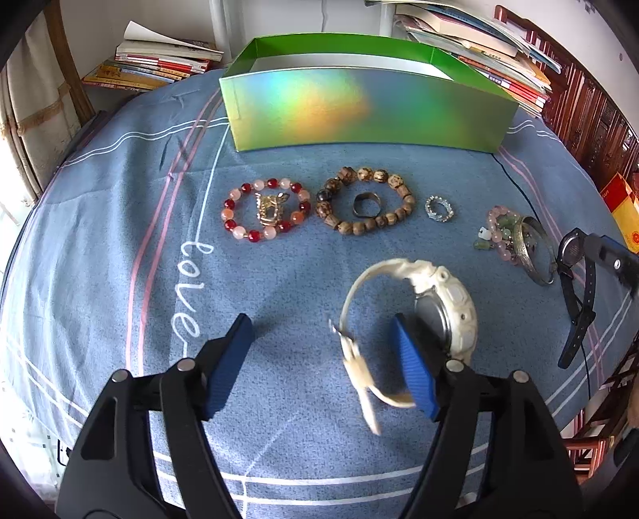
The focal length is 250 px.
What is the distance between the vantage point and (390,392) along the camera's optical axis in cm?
10.4

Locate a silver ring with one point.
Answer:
(438, 208)

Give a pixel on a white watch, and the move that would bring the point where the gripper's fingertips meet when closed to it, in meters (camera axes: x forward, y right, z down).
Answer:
(443, 308), offset (-0.038, 0.053, -0.012)

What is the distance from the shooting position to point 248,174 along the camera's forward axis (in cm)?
18.3

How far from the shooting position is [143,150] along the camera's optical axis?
21.3cm

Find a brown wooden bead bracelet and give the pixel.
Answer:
(366,200)

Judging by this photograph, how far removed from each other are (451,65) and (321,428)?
1.355 feet

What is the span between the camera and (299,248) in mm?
148

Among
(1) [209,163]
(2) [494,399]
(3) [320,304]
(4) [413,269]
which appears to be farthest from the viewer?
(1) [209,163]

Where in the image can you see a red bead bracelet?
[266,210]

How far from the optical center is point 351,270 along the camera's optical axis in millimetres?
140

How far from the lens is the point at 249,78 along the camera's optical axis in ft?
0.45

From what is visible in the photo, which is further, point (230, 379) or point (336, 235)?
point (336, 235)

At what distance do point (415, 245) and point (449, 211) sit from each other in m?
0.04

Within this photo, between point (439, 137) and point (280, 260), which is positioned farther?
point (439, 137)

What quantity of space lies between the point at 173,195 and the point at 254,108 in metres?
0.10

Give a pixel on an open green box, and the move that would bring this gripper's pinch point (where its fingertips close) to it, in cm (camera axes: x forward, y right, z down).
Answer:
(368, 110), offset (3.9, 3.9, -14.9)

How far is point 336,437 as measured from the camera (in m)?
0.09

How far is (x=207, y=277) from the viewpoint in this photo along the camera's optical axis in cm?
13.7

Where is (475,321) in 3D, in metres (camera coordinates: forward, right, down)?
(0.089, 0.068, 0.029)

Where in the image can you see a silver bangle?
(529,250)

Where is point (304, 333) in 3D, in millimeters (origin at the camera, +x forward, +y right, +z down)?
(122, -7, 41)

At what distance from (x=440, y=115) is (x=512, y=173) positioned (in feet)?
0.36
